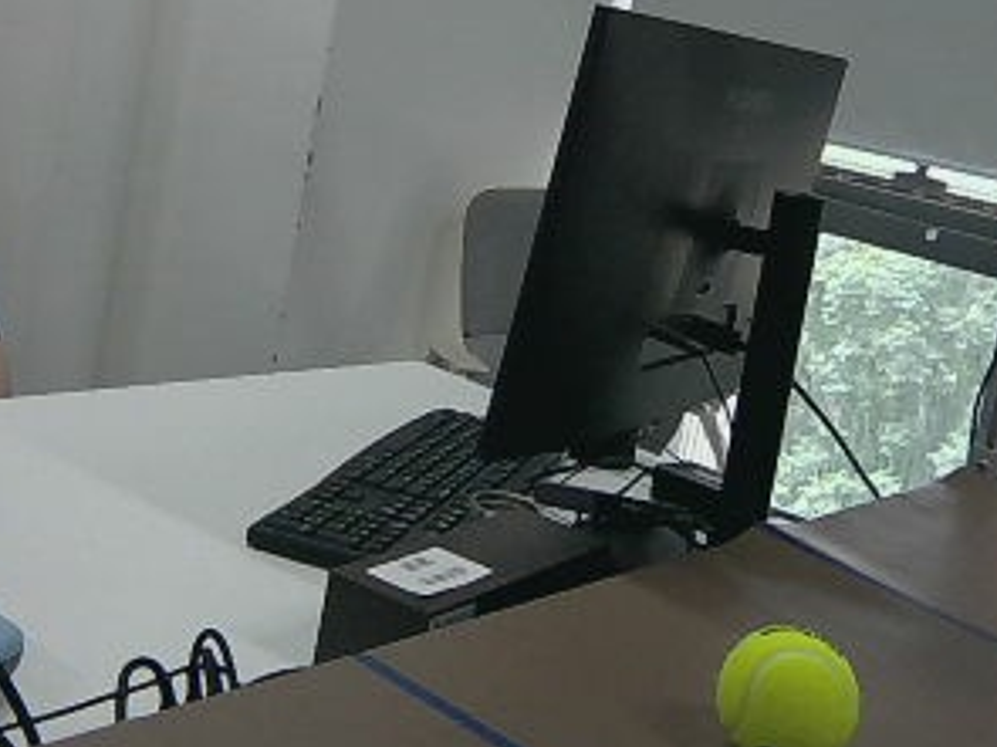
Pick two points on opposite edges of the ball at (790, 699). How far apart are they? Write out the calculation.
True size ≈ 6.8 cm
Endpoints: (718, 699), (860, 699)
Size in the image = 860 − 718 = 142 px
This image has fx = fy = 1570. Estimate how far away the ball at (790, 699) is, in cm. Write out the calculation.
Distance from the camera = focal length × true size ÷ size in the image = 1570 × 6.8 ÷ 142 = 75.2 cm
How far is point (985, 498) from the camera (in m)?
1.32
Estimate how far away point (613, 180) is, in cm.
108.9
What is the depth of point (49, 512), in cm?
117.9
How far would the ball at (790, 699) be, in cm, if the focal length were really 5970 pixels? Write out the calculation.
Distance from the camera = focal length × true size ÷ size in the image = 5970 × 6.8 ÷ 142 = 285.9 cm
